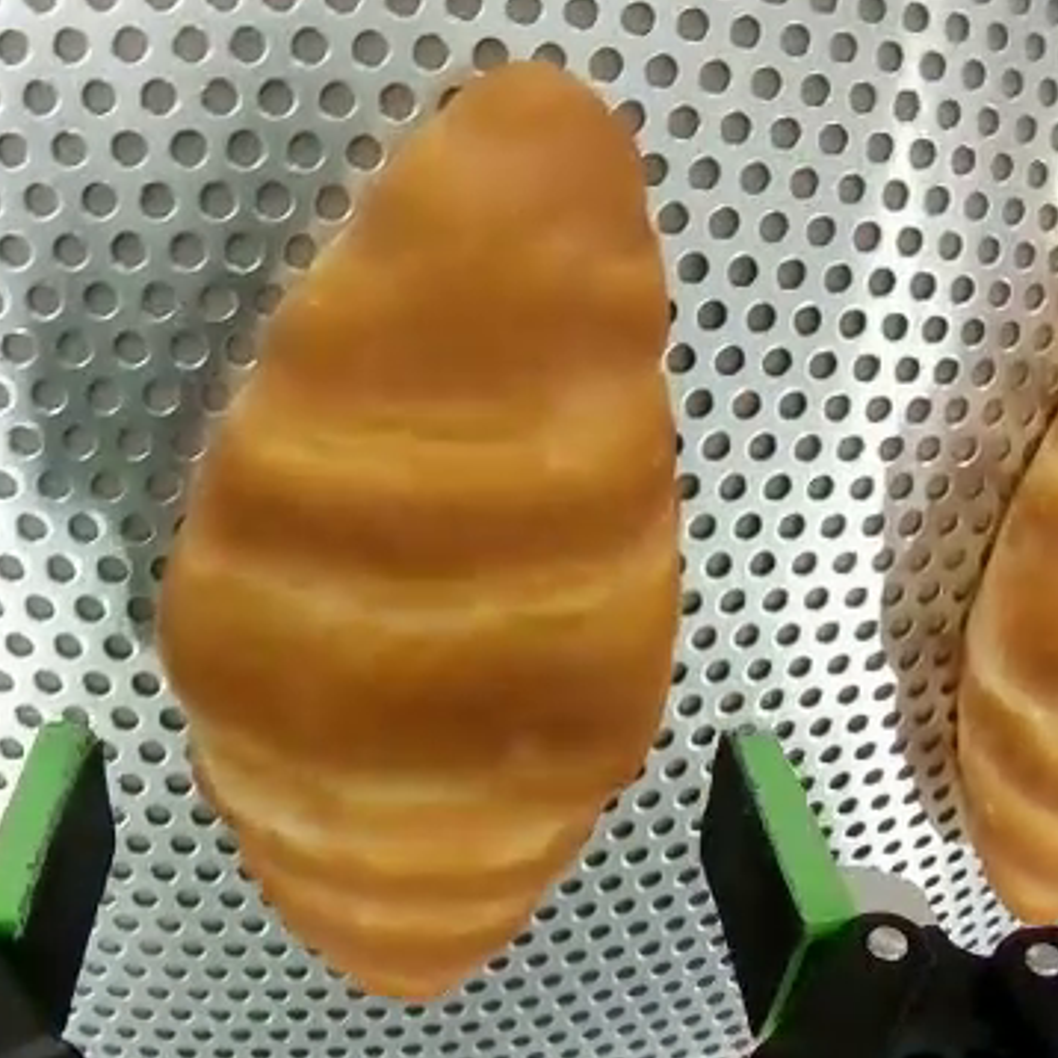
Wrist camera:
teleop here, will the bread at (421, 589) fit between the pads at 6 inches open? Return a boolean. True
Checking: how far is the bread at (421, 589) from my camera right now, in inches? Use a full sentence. By my estimate, the bread at (421, 589) is 4.7 inches from the camera.
